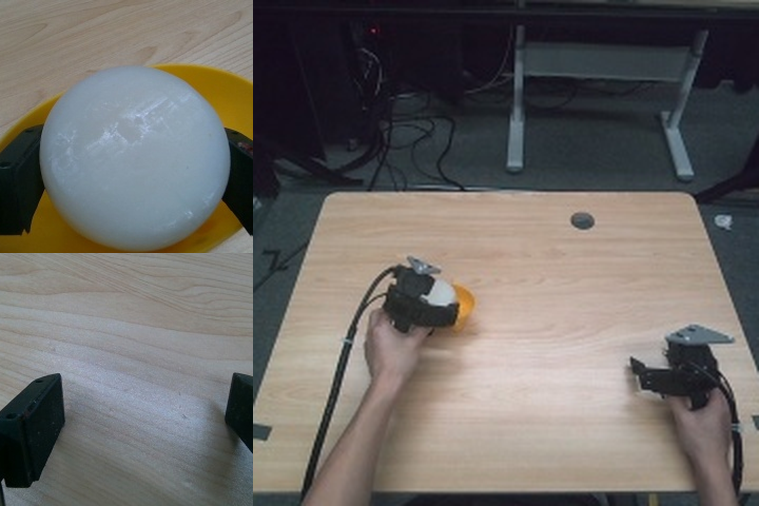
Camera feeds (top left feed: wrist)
Which has more distance from the camera: the yellow bowl near <251, 105> or the white ball near <133, 155>? Tell me briefly.
Answer: The yellow bowl, by depth.
I need the actual distance from the white ball near <133, 155> to the yellow bowl near <251, 105>, not the on-screen one. Tell me briefly.
Answer: roughly 6.7 cm
What is the true 3D distance from the point at <102, 171> to the point at <66, 168>? Tell me briefly.
Answer: Approximately 1.1 cm.
What's the range from the camera to the point at <170, 190>? Tell me briefly.
Answer: Close to 6.7 cm.
What distance separates the point at <157, 178> from the point at <251, 226>? Tell me briefly.
Answer: Best guess: 3.5 cm.
Work out how far the point at <251, 226> is from the camera's viewpoint. Tell me briefly.
Answer: Somewhere near 7.5 cm.
